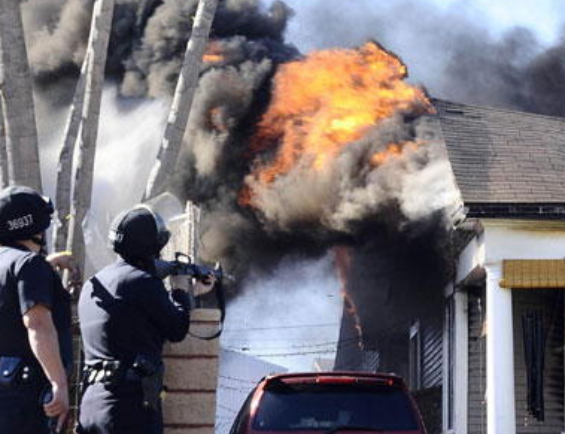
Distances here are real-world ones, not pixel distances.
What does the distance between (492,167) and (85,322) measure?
889 cm

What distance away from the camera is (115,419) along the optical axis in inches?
215

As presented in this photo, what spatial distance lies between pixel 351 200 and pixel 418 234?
880 mm

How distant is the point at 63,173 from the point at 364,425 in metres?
3.02

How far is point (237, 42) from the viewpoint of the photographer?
591 inches

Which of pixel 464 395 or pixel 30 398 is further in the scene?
pixel 464 395

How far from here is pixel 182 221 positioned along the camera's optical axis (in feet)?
28.0

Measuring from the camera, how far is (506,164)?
14193 millimetres

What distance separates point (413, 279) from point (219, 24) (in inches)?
157

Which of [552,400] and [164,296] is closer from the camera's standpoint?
[164,296]

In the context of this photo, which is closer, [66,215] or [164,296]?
[164,296]

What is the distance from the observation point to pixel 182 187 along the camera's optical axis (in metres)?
15.5

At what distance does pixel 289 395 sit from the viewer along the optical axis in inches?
373

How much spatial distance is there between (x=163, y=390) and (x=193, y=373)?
33.3 inches

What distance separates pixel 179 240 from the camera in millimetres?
8658

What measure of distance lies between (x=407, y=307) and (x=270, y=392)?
718cm

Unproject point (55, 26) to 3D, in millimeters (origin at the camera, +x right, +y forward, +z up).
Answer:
(-2807, 15655, 2367)

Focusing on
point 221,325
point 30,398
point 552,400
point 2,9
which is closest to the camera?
point 30,398

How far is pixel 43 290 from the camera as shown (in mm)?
5208

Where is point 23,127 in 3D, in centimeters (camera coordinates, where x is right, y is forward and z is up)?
(-183, 892, 63)

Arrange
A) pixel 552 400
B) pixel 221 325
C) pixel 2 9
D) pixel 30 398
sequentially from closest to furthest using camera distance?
pixel 30 398 < pixel 221 325 < pixel 2 9 < pixel 552 400

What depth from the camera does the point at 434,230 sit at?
14332 millimetres

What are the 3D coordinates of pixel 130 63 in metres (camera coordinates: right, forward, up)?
(-1.80, 14.95, 1.82)
